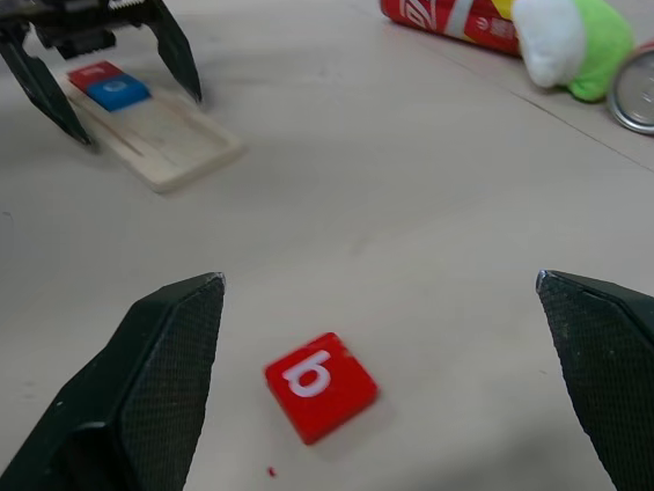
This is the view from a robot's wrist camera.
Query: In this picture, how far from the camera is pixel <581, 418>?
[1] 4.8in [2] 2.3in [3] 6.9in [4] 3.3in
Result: 4
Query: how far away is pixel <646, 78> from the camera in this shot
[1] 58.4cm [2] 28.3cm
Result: 2
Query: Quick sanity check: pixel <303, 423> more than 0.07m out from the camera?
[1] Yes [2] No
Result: 1
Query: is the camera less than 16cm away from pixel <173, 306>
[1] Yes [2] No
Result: 1
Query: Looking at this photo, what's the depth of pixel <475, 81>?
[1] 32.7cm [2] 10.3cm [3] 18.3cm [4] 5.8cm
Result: 1
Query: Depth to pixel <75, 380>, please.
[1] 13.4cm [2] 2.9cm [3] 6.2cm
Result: 3
